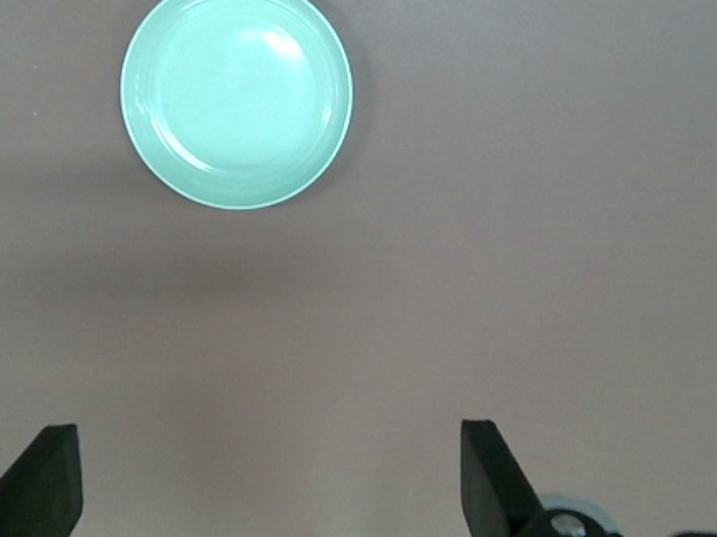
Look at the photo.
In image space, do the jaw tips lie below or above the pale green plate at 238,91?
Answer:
The jaw tips appear below the pale green plate at 238,91 in the image.
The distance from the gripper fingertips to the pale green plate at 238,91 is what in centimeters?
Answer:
Around 44.1cm to the pale green plate at 238,91.
